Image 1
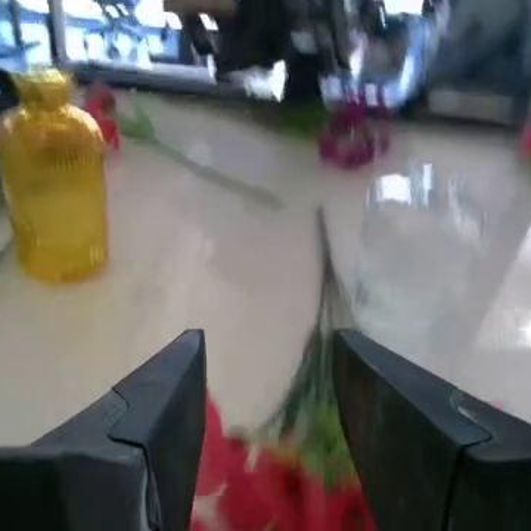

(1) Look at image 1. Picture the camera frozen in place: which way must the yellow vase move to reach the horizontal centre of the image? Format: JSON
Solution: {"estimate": "right"}
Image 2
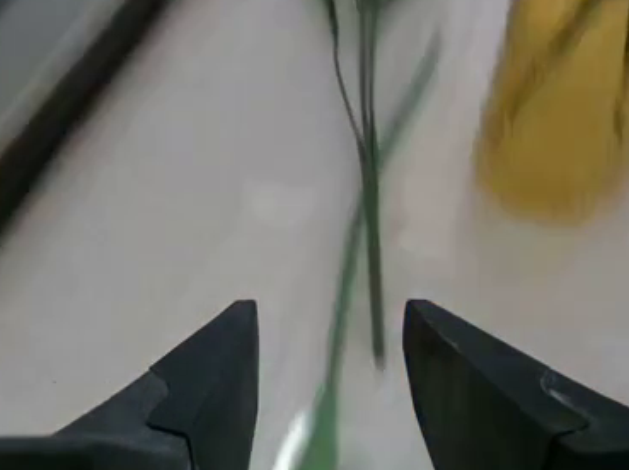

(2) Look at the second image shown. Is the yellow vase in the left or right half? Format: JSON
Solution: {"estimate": "right"}
